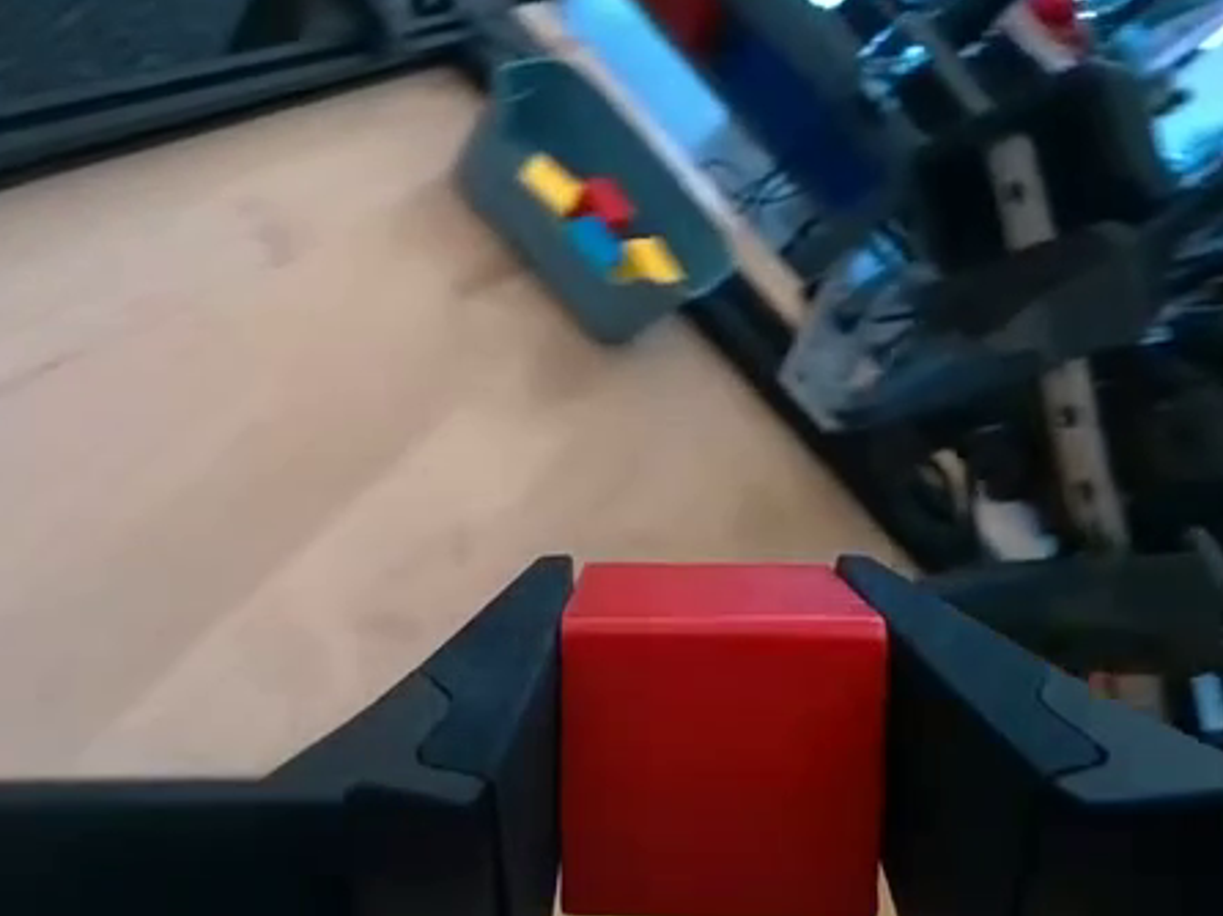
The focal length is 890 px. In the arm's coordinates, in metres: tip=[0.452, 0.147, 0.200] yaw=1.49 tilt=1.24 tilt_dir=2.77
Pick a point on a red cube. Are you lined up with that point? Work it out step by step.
Red cube: pixel (722, 739)
Spot straight below the gripper: below the picture
Gap right in the picture ≈ -0.010 m
Gap up in the picture ≈ -0.025 m, ignoring height (the point only appears above the landing spot because of the viewpoint)
Picture right, in the arm's axes = (cos(yaw), sin(yaw)) = (cos(1.49), sin(1.49)) = (0.081, 0.997)
Picture up, in the arm's axes = (-sin(yaw), cos(yaw)) = (-0.997, 0.081)
Move = gap right · picture right + gap up · picture up = -0.010 · (0.081, 0.997) + (-0.025) · (-0.997, 0.081) = (0.024, -0.012) m
New position = tip + move = (0.452, 0.147) + (0.024, -0.012) = (0.476, 0.135) m
Length of the move = √(0.024² + (-0.012)²) = 0.027 m
Lined up (within 0.02 m)? 0.027 ≥ 0.02, so no
